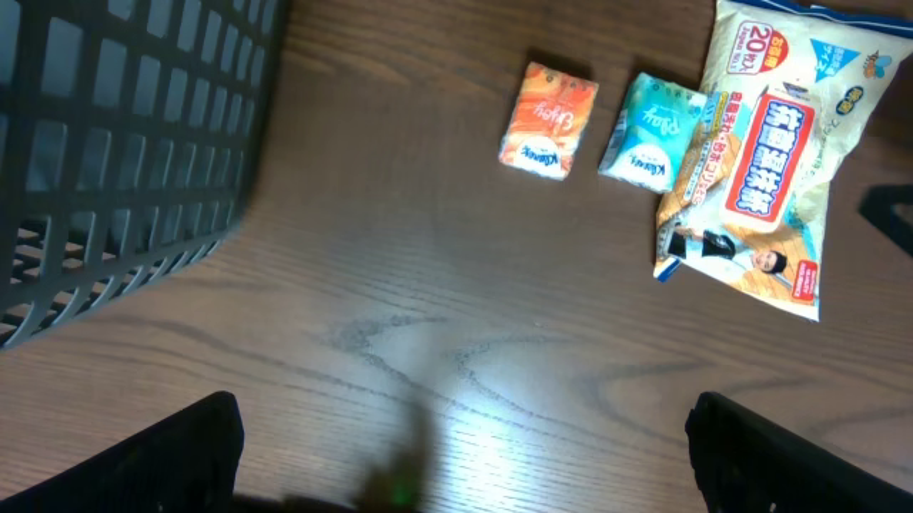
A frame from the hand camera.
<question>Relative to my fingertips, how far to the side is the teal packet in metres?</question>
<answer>right by 0.143m</answer>
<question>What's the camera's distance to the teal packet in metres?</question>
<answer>0.325m</answer>
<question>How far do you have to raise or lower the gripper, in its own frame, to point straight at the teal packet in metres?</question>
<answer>up by 0.024m</answer>
